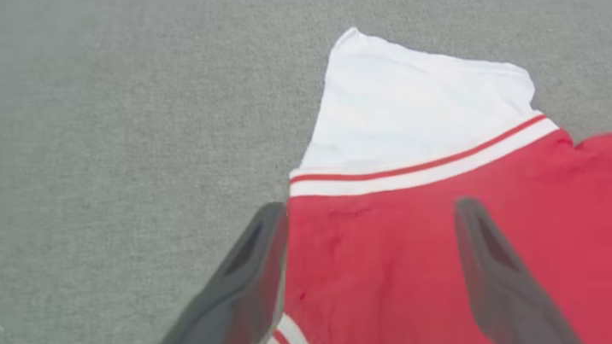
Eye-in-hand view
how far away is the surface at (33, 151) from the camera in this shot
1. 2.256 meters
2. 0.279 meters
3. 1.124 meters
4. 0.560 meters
2
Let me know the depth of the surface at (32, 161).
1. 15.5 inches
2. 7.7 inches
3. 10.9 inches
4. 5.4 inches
3
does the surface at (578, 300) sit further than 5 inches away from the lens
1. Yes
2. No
1
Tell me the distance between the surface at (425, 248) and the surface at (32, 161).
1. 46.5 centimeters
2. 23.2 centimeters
2
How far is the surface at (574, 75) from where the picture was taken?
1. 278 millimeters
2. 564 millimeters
1
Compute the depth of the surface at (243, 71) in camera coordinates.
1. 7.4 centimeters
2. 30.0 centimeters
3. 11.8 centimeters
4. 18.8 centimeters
2
